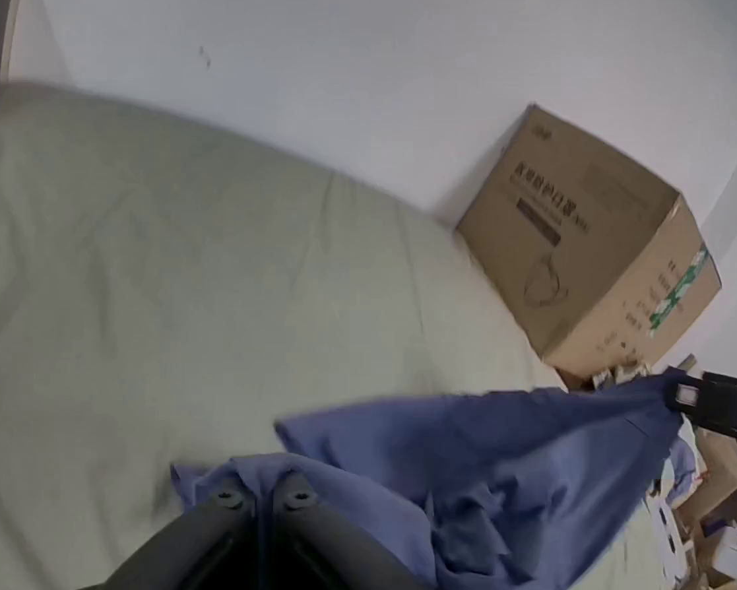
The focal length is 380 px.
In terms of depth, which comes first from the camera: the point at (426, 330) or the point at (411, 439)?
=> The point at (411, 439)
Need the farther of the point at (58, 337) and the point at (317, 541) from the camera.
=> The point at (58, 337)
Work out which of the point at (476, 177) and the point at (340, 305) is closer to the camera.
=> The point at (340, 305)
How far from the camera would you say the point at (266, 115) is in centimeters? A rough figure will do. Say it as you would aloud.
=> Ninety-four centimetres
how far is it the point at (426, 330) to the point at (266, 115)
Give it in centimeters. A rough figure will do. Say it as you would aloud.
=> Seventy-three centimetres
